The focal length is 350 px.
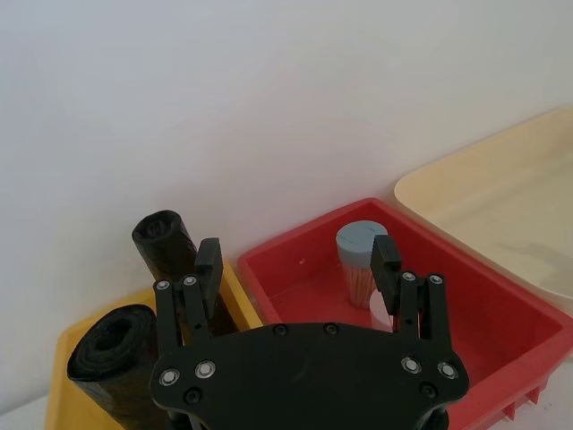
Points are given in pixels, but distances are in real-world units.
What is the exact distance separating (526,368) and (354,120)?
281 mm

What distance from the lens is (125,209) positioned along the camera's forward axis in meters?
0.348

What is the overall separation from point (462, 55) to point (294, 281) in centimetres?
34.0

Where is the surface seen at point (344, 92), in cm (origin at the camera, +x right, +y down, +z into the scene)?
(6.3, -13.3, 38.1)

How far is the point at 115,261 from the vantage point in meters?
0.368

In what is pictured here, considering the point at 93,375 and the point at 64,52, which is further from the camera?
the point at 64,52

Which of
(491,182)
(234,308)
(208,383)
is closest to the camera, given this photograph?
(208,383)

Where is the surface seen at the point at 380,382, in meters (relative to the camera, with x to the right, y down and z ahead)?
(0.028, 0.048, 0.101)

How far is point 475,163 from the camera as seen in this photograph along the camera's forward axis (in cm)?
48.9

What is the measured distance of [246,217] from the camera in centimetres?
39.8

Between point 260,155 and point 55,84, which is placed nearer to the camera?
point 55,84

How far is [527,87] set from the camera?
483mm

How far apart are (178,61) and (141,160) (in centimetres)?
9.6

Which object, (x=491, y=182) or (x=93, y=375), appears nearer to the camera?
(x=93, y=375)

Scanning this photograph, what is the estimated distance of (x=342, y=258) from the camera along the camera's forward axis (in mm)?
353

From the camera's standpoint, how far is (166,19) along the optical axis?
0.956ft

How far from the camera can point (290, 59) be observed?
1.127ft

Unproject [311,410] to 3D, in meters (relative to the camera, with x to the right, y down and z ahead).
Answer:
(0.007, 0.053, 0.095)

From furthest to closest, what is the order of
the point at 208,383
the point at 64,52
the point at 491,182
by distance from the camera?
1. the point at 491,182
2. the point at 64,52
3. the point at 208,383

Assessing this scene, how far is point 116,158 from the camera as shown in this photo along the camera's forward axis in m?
0.323

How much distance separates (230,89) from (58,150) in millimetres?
160

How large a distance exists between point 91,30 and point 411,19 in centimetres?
31.3

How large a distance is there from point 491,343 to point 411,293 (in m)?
0.216
